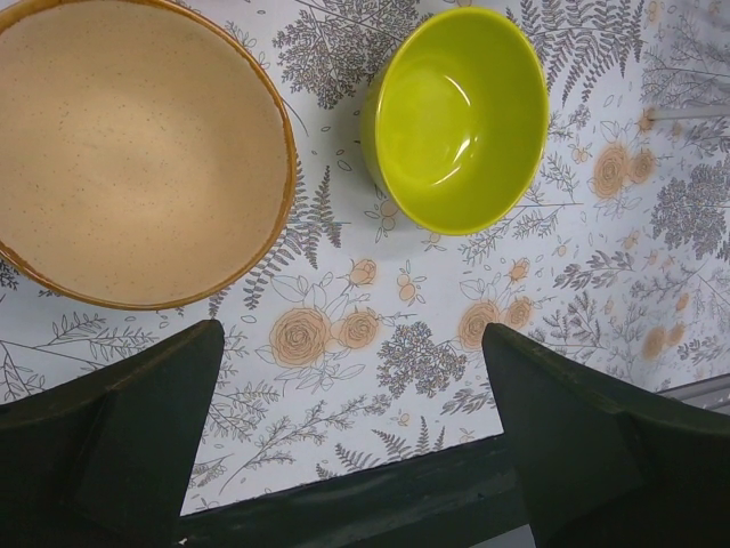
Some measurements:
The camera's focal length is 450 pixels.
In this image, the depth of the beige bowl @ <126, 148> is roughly 200 millimeters.
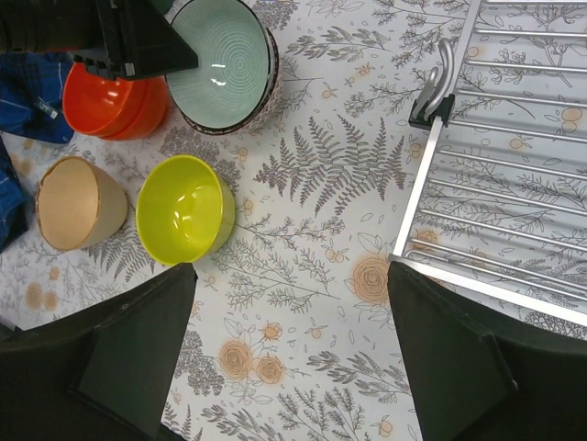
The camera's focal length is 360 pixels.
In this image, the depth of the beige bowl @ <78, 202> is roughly 438 millimeters.
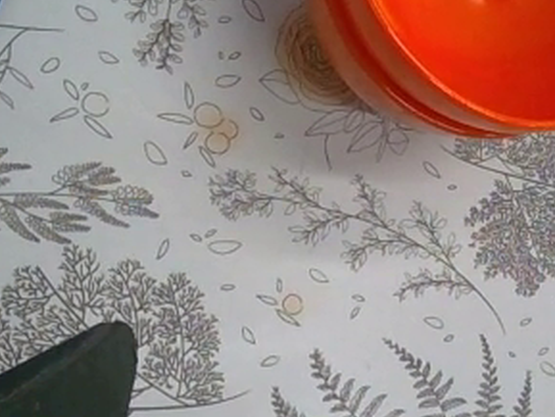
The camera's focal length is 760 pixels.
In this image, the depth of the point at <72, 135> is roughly 250 millimeters.
